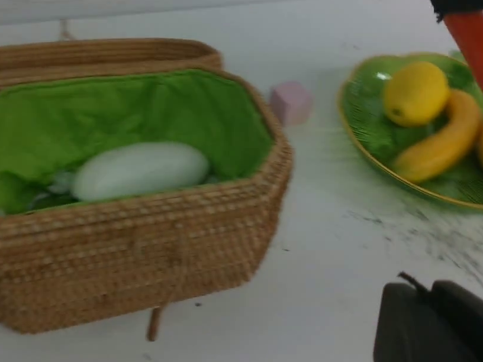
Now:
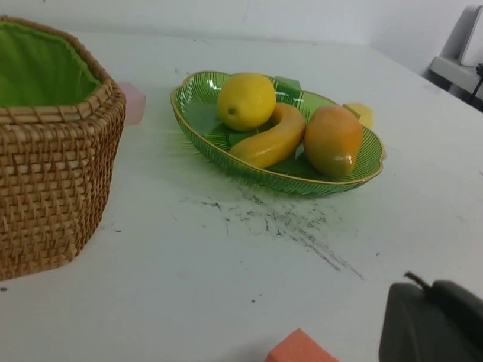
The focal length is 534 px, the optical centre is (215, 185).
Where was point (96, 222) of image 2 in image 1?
[267, 246]
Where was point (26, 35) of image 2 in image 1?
[209, 81]
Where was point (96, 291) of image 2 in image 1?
[268, 309]
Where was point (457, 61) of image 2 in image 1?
out of view
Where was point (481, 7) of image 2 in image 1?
out of view
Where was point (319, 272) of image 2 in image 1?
hidden
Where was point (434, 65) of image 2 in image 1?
out of view
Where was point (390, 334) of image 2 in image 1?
on the gripper
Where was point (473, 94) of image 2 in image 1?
out of view
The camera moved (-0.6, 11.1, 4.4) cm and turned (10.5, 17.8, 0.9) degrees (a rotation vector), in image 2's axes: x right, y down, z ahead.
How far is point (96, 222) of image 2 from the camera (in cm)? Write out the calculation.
In image 1: (267, 246)
Lens distortion: small
Corrected for the turn = (267, 246) rotated by (-10.5, -17.8, -0.9) degrees = (99, 352)
Shift in y = 352 - 222 = 130 px
Pixels from centre = 352 - 185 = 167 px
Depth = (focal length * move down - pixels from centre * move ahead) / shift = (534 * 11.1 - 167 * 4.4) / 130 = (5927.4 - 734.8) / 130 = 5192.6 / 130 = 39.9 cm
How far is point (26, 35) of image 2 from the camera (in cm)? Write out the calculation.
In image 1: (209, 81)
Lens distortion: small
Corrected for the turn = (209, 81) rotated by (-10.5, -17.8, -0.9) degrees = (37, 180)
Shift in y = 180 - 35 = 145 px
Pixels from centre = 180 - 185 = -5 px
Depth = (focal length * move down - pixels from centre * move ahead) / shift = (534 * 11.1 - (-5) * 4.4) / 145 = (5927.4 - (-22)) / 145 = 5949.4 / 145 = 41.0 cm
